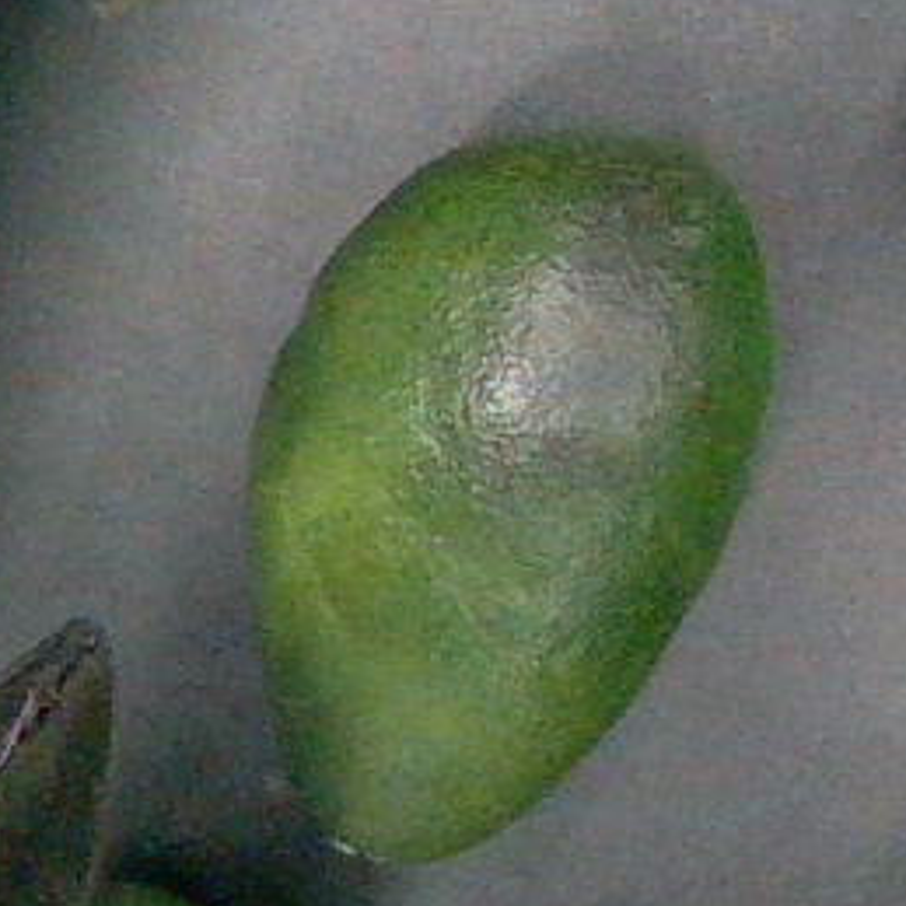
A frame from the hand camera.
Do you know how wide the avocado is?
approx. 5.3 cm

how far away is the avocado from the camera in this shot
approx. 14.0 cm

